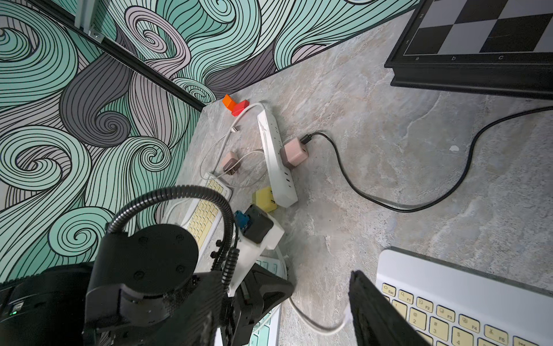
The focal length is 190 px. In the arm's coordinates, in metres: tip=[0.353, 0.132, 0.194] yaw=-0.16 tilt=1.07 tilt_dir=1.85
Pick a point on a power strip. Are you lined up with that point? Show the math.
Power strip: pixel (285, 195)
Where the gripper would land if lowered vertically: (383, 277)
Error right in the image ≈ -0.124 m
Error up in the image ≈ 0.115 m
Image right, in the arm's axes = (cos(yaw), sin(yaw)) = (cos(-0.16), sin(-0.16)) = (0.987, -0.159)
Image up, in the arm's axes = (-sin(yaw), cos(yaw)) = (0.159, 0.987)
Move = error right × image right + error up × image up = -0.124 × (0.987, -0.159) + 0.115 × (0.159, 0.987) = (-0.104, 0.133) m
Target = tip + move = (0.353, 0.132) + (-0.104, 0.133) = (0.249, 0.265) m
Distance to move = √((-0.104)² + 0.133²) = 0.169 m
Lined up (within 0.02 m)? 0.169 ≥ 0.02, so no
